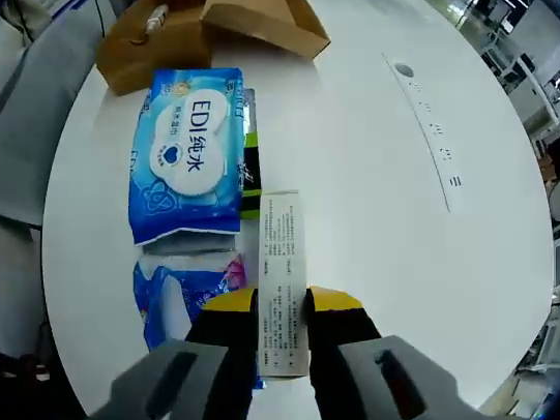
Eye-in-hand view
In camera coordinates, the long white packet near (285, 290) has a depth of 11.6 cm.
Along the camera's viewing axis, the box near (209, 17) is 14.8 cm out.
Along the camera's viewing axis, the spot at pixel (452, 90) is 28.5 cm out.
